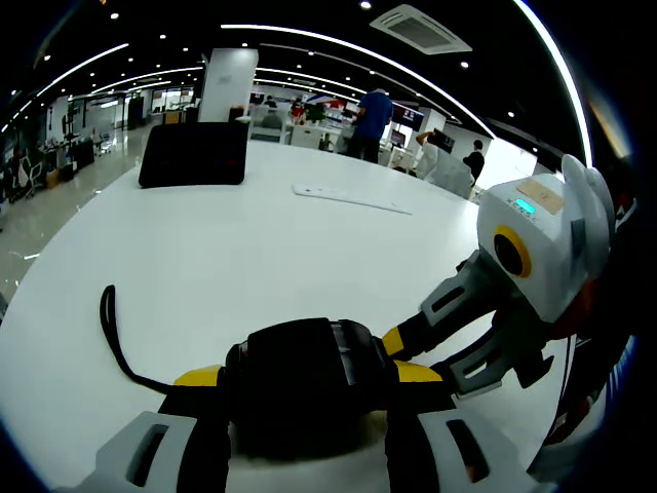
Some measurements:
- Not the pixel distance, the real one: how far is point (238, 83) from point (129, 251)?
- 5.76 m
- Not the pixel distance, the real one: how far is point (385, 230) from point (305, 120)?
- 3.27 m
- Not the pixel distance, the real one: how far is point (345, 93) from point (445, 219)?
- 6.92 m
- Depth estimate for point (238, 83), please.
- 3.70 m
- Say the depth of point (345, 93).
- 5.26 m
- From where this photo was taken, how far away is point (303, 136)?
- 2.69 m
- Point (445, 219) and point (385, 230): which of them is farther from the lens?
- point (445, 219)
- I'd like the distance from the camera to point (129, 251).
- 0.19 m
